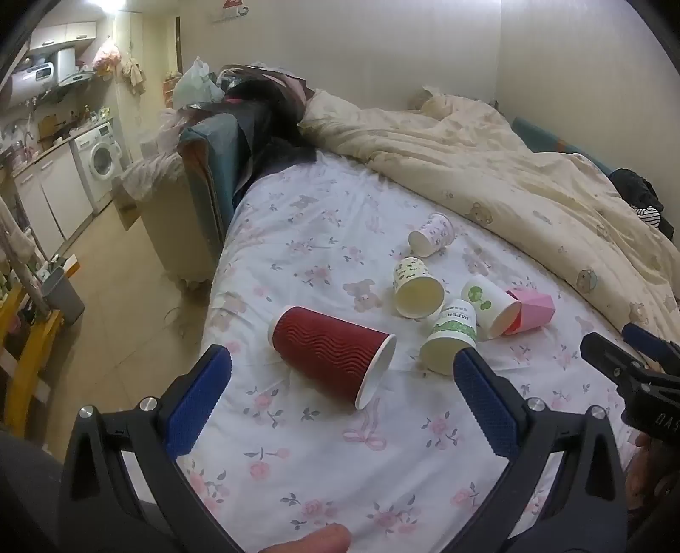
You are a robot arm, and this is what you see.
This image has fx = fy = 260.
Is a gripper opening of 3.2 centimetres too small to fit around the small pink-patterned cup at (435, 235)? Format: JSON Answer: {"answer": true}
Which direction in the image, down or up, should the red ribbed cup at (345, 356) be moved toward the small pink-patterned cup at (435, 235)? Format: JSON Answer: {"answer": "up"}
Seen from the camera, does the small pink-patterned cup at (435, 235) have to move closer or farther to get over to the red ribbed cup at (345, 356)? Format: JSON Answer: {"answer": "closer"}
